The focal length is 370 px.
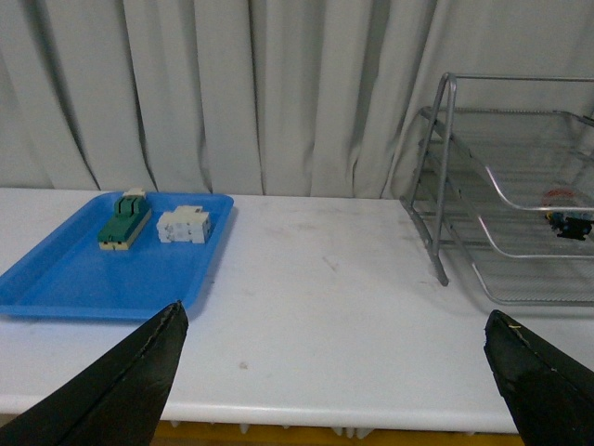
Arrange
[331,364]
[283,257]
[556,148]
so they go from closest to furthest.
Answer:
[331,364] < [283,257] < [556,148]

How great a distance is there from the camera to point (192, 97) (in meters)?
0.645

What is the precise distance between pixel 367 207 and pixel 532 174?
31.8cm

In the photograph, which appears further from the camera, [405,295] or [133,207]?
[133,207]

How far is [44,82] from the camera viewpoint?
2.072 ft

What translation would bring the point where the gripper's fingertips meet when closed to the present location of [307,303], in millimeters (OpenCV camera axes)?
(6, 78, 390)

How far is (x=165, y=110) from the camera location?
66.2 centimetres

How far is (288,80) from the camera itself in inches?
24.81

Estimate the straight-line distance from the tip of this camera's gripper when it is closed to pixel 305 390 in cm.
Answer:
31.2

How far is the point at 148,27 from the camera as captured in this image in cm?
58.8

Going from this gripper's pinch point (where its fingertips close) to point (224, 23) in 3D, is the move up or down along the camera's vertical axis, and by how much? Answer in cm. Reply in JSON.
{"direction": "up", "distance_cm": 34.2}

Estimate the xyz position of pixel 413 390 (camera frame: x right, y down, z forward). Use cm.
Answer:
(12.0, 16.7, 38.0)

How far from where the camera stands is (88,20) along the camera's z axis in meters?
0.586

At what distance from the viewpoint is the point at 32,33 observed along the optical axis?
0.593 meters

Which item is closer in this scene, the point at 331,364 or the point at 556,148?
the point at 331,364

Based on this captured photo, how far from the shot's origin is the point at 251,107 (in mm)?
656

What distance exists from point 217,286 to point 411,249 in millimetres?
314

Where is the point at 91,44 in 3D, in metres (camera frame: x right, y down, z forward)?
(-0.338, -0.304, 0.605)

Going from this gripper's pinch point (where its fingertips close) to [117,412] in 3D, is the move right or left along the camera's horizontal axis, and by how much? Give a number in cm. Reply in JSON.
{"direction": "left", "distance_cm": 4.3}

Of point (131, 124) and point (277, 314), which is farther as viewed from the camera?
point (131, 124)

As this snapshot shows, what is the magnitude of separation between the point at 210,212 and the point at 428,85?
0.442 m

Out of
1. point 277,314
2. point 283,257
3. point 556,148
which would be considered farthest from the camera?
point 556,148

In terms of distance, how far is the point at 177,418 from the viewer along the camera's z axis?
356 millimetres

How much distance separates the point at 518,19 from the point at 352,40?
25.5 cm

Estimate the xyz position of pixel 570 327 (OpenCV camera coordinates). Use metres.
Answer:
(0.345, 0.125, 0.463)

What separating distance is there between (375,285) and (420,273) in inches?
3.07

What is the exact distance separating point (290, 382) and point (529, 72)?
0.614 meters
